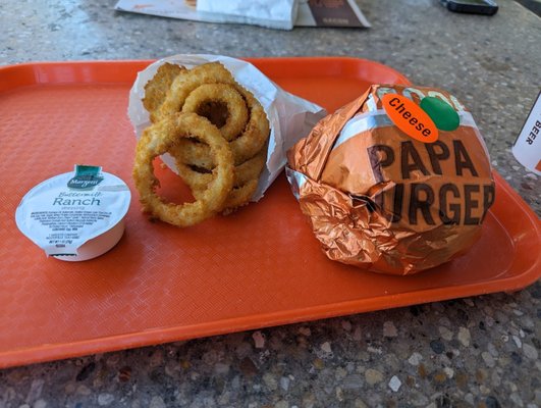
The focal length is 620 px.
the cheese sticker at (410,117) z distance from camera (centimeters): 35
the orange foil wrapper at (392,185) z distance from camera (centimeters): 33
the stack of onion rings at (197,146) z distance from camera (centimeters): 40
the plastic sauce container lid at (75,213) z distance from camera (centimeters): 36
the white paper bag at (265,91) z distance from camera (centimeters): 43
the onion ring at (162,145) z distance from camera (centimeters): 39
